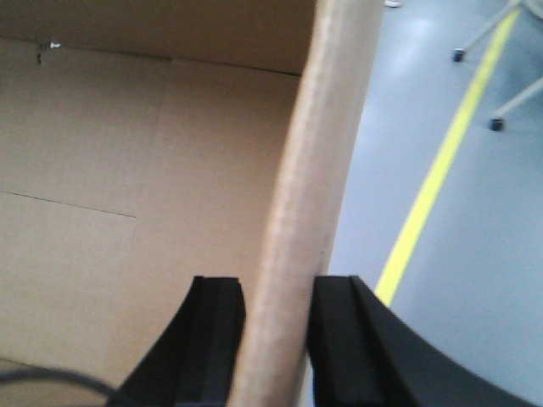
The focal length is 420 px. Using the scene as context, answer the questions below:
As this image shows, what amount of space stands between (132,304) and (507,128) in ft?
6.84

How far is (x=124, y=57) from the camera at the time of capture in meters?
0.33

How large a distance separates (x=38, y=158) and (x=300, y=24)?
0.24 meters

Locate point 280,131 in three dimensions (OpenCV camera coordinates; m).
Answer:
(0.007, -0.043, 0.309)

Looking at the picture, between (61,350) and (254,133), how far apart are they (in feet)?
0.72

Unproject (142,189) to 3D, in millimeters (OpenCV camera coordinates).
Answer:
(-100, 0, 328)

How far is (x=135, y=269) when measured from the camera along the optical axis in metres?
0.32

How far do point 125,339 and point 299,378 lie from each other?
0.25m

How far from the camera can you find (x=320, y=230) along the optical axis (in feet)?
0.32

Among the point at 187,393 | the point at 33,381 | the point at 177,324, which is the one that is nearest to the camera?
the point at 187,393

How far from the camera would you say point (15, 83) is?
34.5 cm

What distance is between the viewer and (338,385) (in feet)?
0.25

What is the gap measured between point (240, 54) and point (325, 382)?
0.788ft

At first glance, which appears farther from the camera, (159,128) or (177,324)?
(159,128)

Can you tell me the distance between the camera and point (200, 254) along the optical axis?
1.010ft

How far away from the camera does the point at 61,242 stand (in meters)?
0.33

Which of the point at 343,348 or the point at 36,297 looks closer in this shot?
the point at 343,348

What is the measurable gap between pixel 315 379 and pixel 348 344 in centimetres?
1.4

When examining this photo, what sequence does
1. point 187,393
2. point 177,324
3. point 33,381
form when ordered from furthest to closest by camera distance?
point 33,381, point 177,324, point 187,393

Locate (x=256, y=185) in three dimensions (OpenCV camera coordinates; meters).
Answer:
(-0.010, -0.003, 0.309)

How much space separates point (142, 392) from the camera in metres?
0.07

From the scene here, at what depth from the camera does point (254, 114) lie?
1.010 feet
